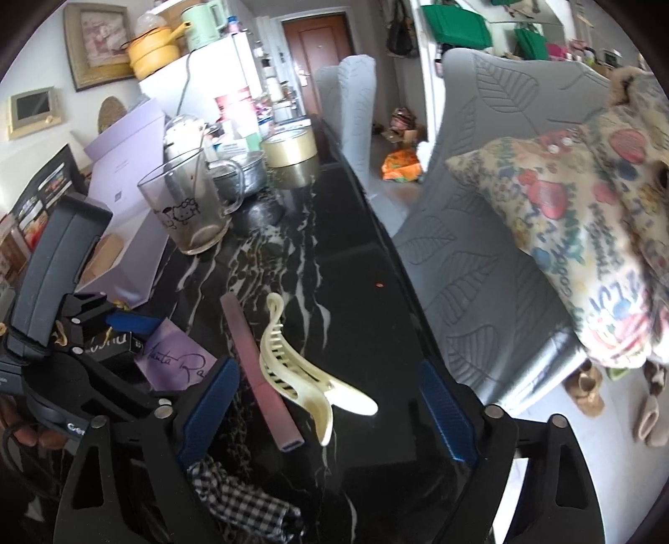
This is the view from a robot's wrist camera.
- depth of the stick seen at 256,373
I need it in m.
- approximately 0.146 m
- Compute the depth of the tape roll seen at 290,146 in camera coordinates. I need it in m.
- approximately 0.408 m
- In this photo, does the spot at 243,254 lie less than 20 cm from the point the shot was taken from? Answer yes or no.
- no
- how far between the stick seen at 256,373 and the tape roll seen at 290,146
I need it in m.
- approximately 0.400 m
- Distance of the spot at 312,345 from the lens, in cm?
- approximately 17.0 cm
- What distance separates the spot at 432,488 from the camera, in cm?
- approximately 9.3 cm
